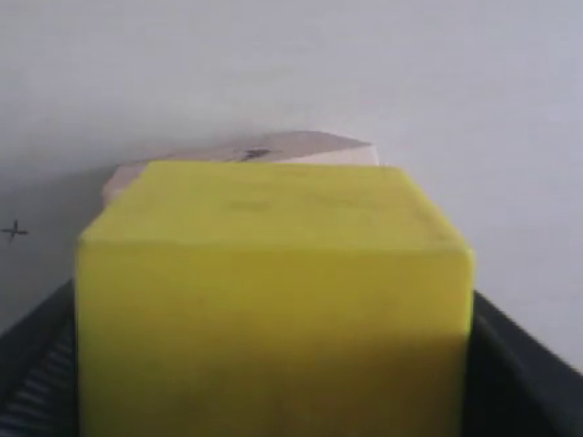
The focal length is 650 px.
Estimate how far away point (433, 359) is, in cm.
9.9
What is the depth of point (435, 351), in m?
0.098
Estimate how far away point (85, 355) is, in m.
0.096
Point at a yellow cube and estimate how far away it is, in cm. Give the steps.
Position in the image: (274, 310)
Edge pixels: (78, 331), (468, 331)
Apparent size = 468 - 78 = 390 px
Real size ≈ 5.7 cm
Depth = focal length · real size / apparent size = 650 · 5.7 / 390 = 9.5 cm
